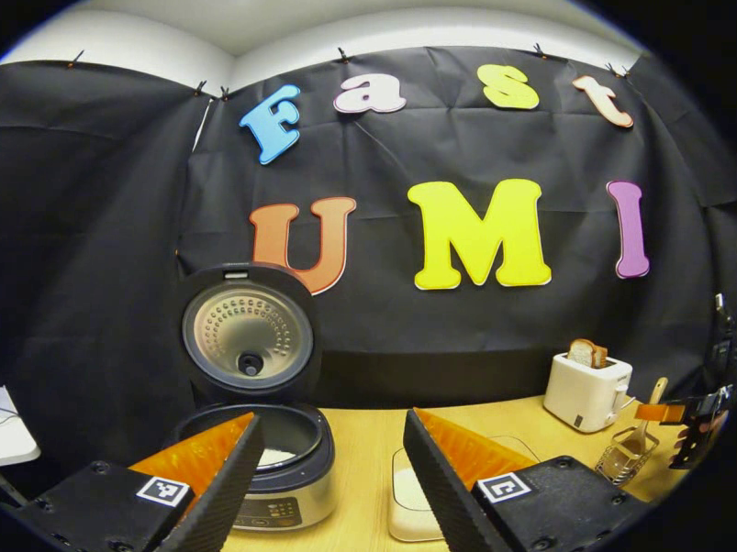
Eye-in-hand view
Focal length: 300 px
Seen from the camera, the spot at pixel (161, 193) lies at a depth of 75.2 centimeters.
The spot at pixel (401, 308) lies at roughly 68.0 centimeters from the camera.
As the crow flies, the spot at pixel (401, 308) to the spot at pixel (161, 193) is 86.4 centimeters.
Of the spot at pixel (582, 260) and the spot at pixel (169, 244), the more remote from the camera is the spot at pixel (169, 244).
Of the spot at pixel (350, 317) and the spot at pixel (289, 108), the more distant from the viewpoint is the spot at pixel (289, 108).
